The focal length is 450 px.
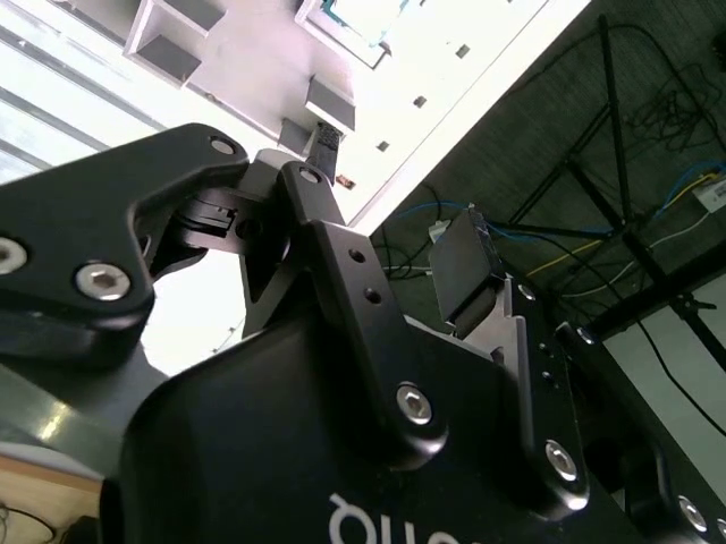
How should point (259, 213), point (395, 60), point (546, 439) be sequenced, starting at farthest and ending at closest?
point (395, 60), point (259, 213), point (546, 439)

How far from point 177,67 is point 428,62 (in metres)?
0.151

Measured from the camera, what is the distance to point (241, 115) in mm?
305

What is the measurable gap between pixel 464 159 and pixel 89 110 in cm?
107.4

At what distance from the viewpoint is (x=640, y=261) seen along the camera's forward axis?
1.009 m

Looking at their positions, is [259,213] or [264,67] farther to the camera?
[264,67]

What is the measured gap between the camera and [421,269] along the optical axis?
1.507 m

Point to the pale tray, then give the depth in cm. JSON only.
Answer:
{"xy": [262, 47], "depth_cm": 27.0}

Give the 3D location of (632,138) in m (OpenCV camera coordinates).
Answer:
(0.739, -0.358, 1.210)

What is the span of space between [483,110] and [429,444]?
281mm

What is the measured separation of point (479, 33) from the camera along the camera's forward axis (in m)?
0.273

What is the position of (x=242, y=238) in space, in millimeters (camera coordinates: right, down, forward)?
(-29, -8, 109)

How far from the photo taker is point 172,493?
5.1 centimetres

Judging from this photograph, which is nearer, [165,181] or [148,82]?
[165,181]

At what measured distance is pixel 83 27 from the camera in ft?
0.875

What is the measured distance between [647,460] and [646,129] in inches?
53.84

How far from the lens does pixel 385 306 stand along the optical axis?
3.35 inches

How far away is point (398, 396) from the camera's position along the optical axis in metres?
0.069
